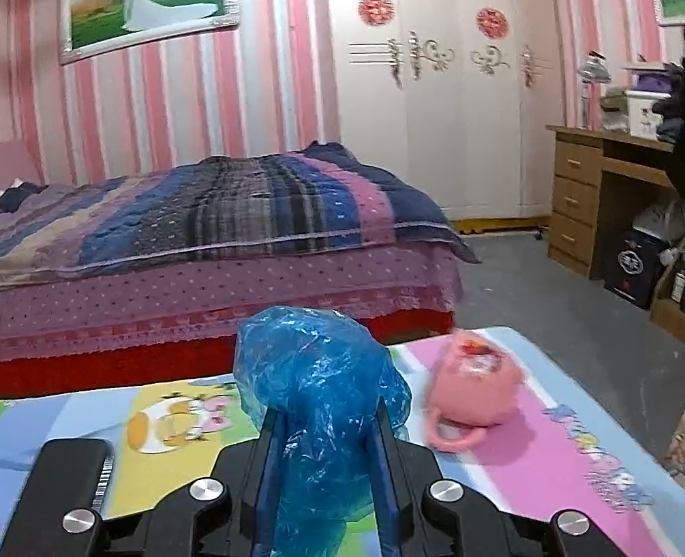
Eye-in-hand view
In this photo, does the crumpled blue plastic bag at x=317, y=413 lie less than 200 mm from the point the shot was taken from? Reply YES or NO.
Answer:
YES
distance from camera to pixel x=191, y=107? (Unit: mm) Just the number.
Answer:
2640
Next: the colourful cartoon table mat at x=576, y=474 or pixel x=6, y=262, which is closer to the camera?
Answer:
colourful cartoon table mat at x=576, y=474
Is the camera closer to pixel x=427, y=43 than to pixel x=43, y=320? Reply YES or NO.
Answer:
NO
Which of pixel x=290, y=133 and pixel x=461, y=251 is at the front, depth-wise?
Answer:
pixel x=461, y=251
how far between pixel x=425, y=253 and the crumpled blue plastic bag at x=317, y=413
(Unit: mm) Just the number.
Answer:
1008
